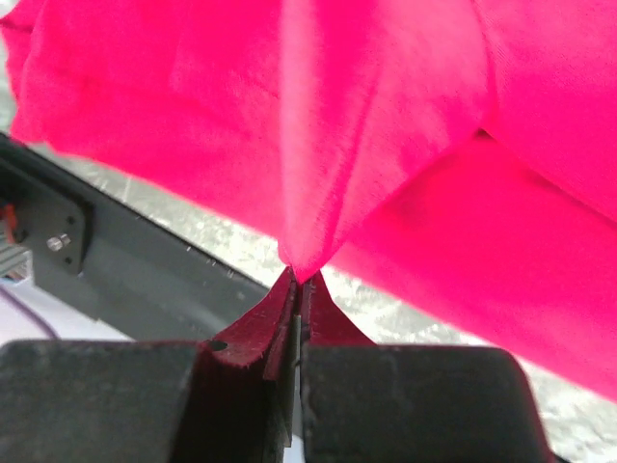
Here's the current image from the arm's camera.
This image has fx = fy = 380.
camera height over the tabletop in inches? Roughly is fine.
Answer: 7 inches.
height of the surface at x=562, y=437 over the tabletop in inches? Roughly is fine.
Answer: 0 inches.
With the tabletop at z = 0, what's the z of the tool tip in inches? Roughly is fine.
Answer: 3 inches.
